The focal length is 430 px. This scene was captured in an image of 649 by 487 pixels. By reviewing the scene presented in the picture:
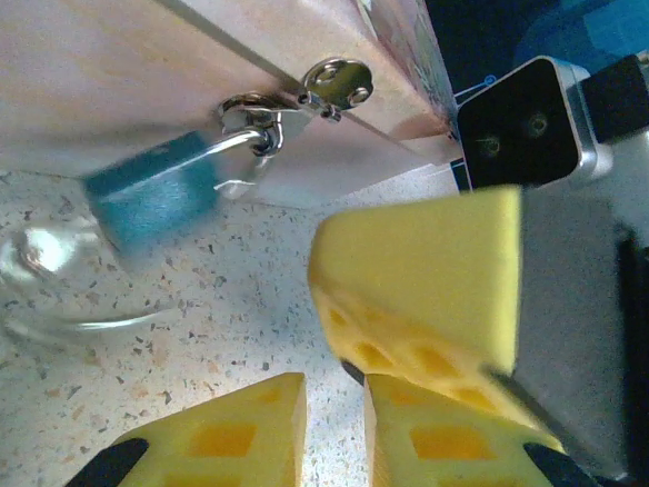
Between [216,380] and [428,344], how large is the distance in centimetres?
8.7

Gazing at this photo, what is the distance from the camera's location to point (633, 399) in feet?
0.300

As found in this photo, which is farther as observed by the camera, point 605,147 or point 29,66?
point 605,147

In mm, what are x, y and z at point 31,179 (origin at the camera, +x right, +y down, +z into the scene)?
(-72, -16, 106)

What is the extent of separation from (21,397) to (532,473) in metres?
0.098

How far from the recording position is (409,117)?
0.127 meters

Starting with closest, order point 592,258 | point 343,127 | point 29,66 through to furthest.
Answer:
1. point 29,66
2. point 592,258
3. point 343,127

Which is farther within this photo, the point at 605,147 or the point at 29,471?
the point at 605,147

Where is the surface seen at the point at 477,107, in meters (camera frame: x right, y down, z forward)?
(0.057, -0.051, 0.160)

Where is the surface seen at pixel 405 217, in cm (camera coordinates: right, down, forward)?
(1.5, -0.5, 8.1)

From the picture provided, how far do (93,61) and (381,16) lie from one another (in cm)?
6.9

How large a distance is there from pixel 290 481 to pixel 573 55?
743mm

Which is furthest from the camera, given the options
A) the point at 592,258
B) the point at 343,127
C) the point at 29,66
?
the point at 343,127

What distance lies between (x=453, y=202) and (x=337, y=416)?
14.4 cm

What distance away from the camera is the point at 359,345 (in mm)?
95

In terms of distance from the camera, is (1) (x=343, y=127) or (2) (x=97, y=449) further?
(1) (x=343, y=127)

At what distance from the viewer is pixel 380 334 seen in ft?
0.276

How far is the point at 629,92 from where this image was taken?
13.0 cm

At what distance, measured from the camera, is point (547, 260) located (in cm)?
7.9

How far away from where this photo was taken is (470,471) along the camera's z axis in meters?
0.058

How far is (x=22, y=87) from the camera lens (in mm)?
73

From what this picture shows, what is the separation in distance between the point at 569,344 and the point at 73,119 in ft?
0.345

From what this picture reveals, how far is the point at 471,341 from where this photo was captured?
69mm
